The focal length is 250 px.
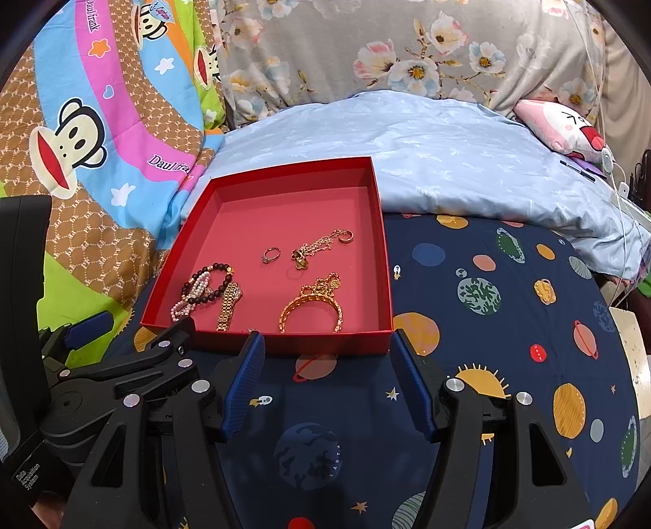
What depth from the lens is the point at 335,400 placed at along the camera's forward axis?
0.18 m

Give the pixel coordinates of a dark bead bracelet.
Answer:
[221,280]

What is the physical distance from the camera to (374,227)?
29.0cm

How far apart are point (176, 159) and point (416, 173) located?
51.1 centimetres

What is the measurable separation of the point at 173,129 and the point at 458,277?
0.70m

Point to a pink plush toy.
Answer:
(565,128)

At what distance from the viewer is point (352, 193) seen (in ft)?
1.10

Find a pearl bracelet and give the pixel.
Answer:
(185, 305)

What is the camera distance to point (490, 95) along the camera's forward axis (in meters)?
0.70

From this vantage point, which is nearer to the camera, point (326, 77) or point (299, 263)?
point (299, 263)

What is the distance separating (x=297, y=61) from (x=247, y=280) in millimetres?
995

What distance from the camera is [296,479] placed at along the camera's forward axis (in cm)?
13.6

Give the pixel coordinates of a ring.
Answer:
[270, 254]

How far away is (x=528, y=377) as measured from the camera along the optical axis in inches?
6.10

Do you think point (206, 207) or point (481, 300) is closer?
point (481, 300)

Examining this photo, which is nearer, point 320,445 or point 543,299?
point 320,445

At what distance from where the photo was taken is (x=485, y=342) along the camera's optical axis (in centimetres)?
19.1

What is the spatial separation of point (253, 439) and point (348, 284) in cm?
17.1

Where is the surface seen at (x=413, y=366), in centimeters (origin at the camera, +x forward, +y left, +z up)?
(8.7, -3.3, -3.5)

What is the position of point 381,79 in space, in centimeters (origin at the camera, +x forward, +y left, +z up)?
(79.0, -22.2, 79.8)

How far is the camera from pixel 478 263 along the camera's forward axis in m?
0.26

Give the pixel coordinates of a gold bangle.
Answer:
[311,305]

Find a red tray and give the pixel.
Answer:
(382,252)
